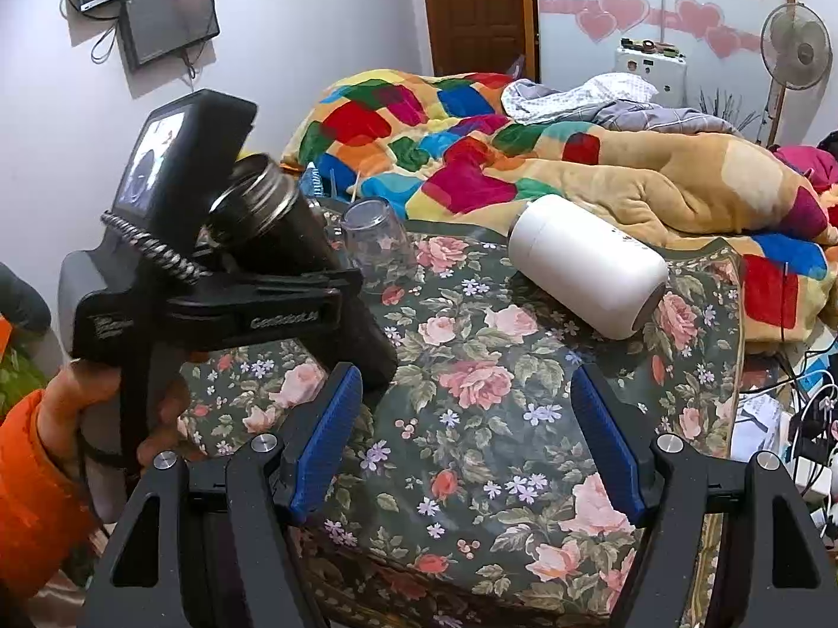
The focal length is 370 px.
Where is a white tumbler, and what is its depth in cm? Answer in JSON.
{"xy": [597, 270], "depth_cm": 27.0}
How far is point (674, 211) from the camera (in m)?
0.537
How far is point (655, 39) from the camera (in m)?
1.453
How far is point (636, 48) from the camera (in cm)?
137.4
